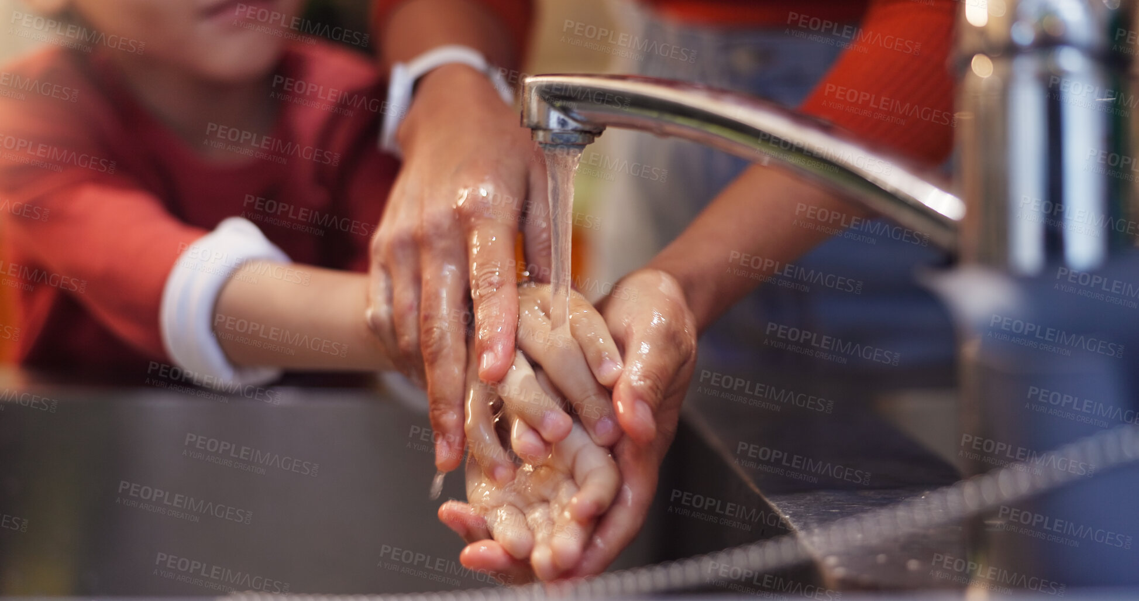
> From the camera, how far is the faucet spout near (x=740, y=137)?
48.1 centimeters
